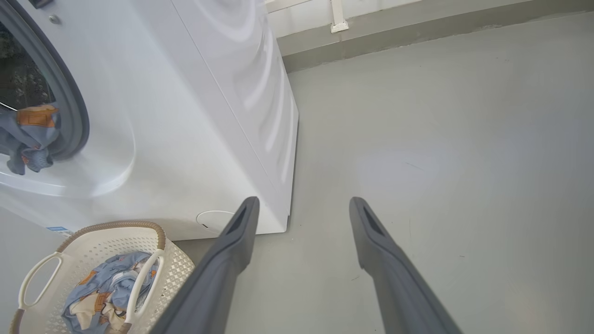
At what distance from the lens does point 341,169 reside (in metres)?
0.536

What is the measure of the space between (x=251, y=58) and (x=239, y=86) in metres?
0.084

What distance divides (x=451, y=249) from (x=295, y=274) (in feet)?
0.853

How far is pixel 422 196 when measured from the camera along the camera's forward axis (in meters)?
0.432

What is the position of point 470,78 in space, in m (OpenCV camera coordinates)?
(0.478, -0.240, 0.614)

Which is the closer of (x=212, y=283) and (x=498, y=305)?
(x=212, y=283)

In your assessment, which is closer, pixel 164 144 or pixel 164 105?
pixel 164 105

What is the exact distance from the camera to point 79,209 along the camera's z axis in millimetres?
420

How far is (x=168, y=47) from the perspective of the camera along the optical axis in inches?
7.80

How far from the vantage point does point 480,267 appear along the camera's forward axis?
33.0cm

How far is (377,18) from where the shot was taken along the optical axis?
886mm

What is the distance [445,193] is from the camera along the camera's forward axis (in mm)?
422

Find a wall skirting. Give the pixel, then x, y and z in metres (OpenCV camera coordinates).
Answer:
(418, 32), at (0.426, -0.464, 0.783)

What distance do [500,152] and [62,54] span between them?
2.250 feet

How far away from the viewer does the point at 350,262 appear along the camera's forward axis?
390 millimetres

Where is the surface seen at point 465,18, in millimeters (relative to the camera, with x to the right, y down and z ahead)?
(569, -493, 741)

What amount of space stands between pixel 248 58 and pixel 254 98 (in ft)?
0.206

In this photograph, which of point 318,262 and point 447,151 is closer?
point 318,262
